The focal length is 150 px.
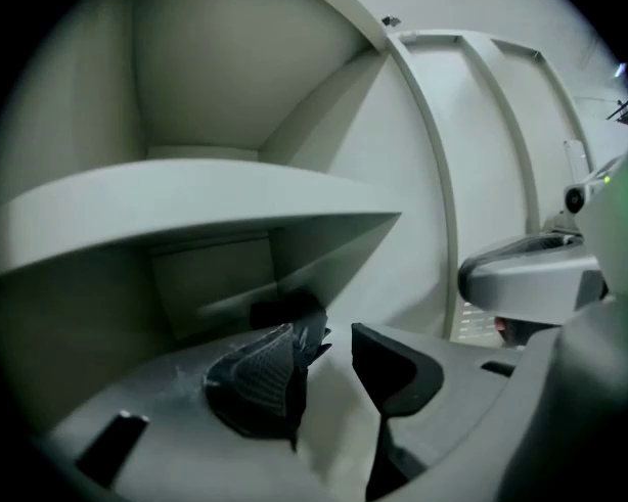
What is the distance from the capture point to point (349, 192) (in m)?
0.09

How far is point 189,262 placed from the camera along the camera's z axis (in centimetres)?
30.8

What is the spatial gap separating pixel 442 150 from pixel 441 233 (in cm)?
8.2

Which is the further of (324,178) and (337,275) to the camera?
(337,275)

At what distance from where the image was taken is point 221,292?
0.35 metres

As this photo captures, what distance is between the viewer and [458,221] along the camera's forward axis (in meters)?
0.11

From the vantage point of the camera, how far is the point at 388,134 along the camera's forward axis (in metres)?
0.14

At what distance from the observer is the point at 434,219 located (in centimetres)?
13.3

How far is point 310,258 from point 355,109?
25.8 centimetres

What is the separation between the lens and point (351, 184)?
3.48 inches

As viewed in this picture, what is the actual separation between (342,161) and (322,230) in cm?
11.5

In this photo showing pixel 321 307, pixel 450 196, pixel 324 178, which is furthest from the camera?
pixel 321 307

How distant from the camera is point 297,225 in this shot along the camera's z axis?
1.036 ft

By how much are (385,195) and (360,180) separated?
79 mm

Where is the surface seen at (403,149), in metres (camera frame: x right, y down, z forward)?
(0.099, -0.113, 0.138)

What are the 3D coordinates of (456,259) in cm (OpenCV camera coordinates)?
(13.4, 0.8, 11.3)

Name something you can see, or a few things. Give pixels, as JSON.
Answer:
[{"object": "umbrella", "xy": [281, 311]}]

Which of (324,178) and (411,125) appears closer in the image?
(324,178)
